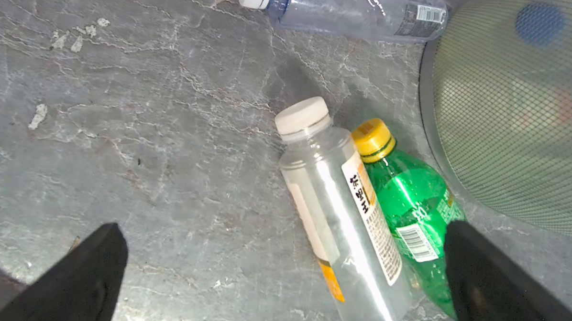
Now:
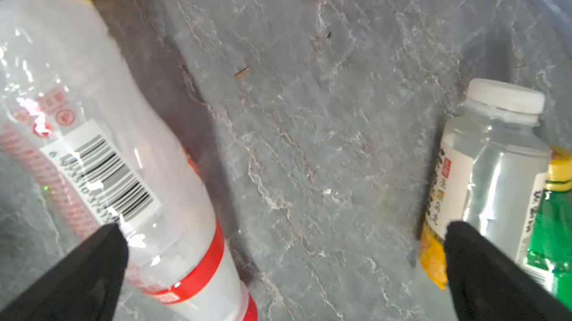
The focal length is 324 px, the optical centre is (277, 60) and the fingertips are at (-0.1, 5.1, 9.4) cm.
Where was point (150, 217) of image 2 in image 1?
out of view
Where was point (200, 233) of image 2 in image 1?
out of view
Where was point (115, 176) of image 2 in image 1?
out of view
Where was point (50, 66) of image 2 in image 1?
out of view
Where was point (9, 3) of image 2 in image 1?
out of view
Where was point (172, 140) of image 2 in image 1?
out of view
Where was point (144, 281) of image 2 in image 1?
out of view
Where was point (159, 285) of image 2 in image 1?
out of view
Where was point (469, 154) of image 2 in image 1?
[295, 181]
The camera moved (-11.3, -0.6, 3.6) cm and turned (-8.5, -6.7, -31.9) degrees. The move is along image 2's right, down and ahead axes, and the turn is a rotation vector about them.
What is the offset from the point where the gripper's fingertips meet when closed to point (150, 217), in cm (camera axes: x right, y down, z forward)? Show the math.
In image 1: out of view, so can't triangulate
Depth ≈ 13.6 cm
Right of the camera ≈ -5.3 cm
Down from the camera ≈ 6.2 cm
Offset = (right, down, depth) - fingertips = (-5.3, 6.2, 13.6) - (-0.1, 5.1, 9.4) = (-5.2, 1.1, 4.2) cm
If I closed now, would that point be between the fingertips? no
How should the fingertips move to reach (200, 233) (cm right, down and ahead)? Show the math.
In image 1: out of view, so can't triangulate
Depth ≈ 15.6 cm
Right of the camera ≈ -3.7 cm
Down from the camera ≈ 7.8 cm
Offset = (right, down, depth) - fingertips = (-3.7, 7.8, 15.6) - (-0.1, 5.1, 9.4) = (-3.6, 2.7, 6.2) cm
If I closed now, would that point be between the fingertips? no
